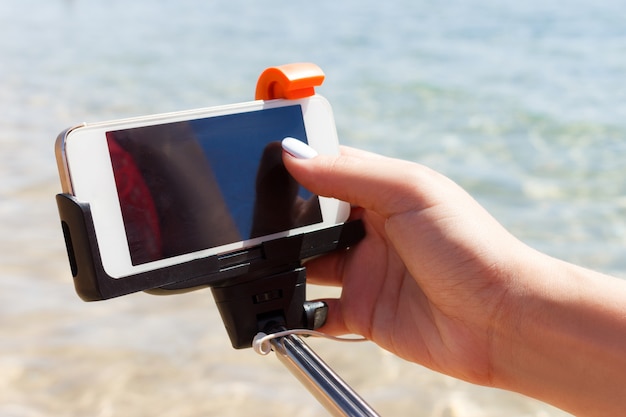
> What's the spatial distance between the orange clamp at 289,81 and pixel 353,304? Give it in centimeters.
Roughly 11.5 cm.
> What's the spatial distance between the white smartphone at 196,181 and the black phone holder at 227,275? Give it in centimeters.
Roughly 4.3 cm.
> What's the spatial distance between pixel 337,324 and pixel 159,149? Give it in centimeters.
Roughly 13.0 cm.
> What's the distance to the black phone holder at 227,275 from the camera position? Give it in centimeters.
Roughly 47.6 cm.
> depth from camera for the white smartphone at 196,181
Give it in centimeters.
Roughly 47.8 cm.
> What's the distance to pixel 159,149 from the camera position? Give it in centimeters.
Roughly 47.0 cm.
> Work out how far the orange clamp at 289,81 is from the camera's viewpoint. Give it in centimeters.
Roughly 49.8 cm.
